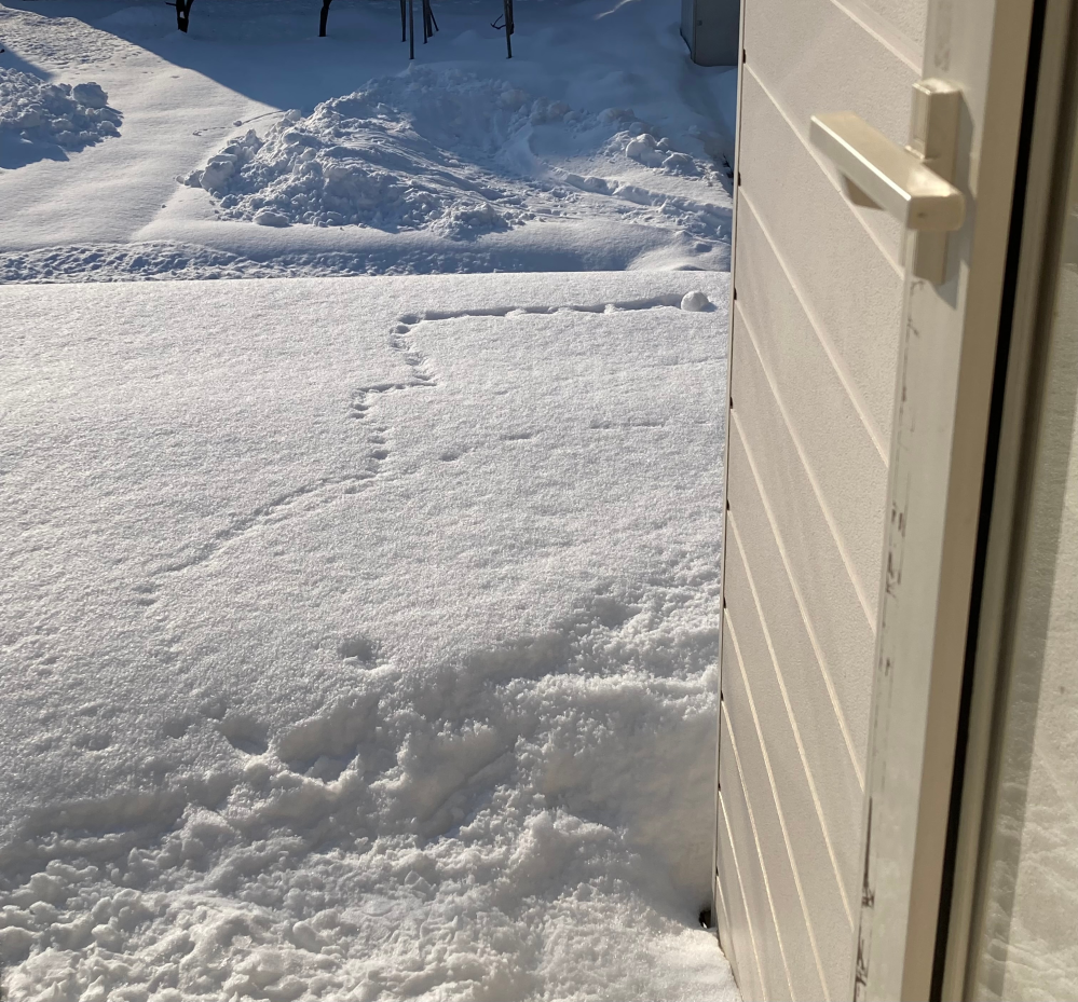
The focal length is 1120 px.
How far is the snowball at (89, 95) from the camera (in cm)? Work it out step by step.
Opposite edges: (72, 95), (107, 95)
True size ≈ 24.6 cm
Size in the image = 107 − 72 = 35 px
Depth = focal length × true size / size in the image = 1120 × 24.6 / 35 = 787.2 cm
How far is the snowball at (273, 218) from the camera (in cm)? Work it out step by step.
Opposite edges: (254, 215), (289, 221)
True size ≈ 18.6 cm
Size in the image = √((289 − 254)² + (221 − 215)²) = 36 px
Depth = focal length × true size / size in the image = 1120 × 18.6 / 36 = 578.7 cm
